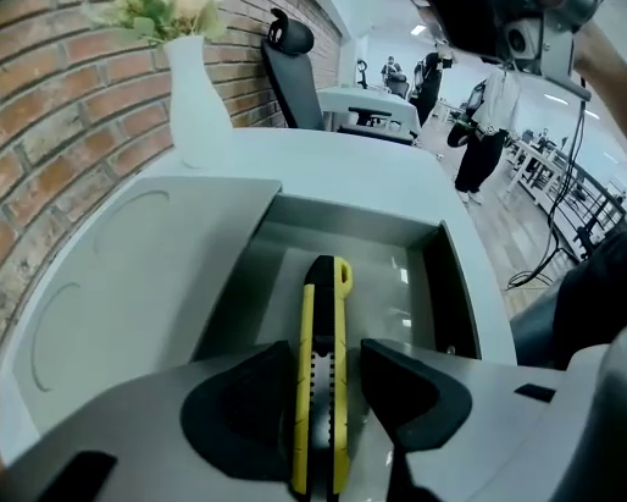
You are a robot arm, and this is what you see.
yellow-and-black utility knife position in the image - 321,364
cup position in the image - Can't see any cup
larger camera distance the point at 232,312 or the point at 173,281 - The point at 232,312
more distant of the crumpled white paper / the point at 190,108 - Can't see any crumpled white paper
